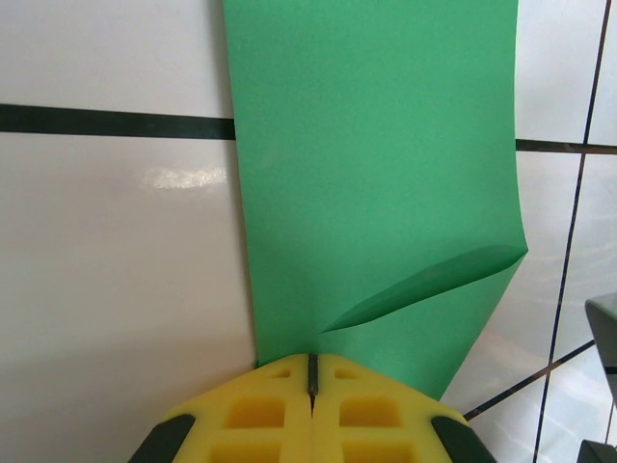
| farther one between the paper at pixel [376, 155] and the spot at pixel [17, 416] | the paper at pixel [376, 155] |
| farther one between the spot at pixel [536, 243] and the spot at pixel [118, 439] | the spot at pixel [536, 243] |
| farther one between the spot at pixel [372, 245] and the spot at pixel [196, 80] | the spot at pixel [372, 245] |
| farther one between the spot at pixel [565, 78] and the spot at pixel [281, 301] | the spot at pixel [565, 78] |
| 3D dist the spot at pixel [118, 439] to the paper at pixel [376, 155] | 82mm |
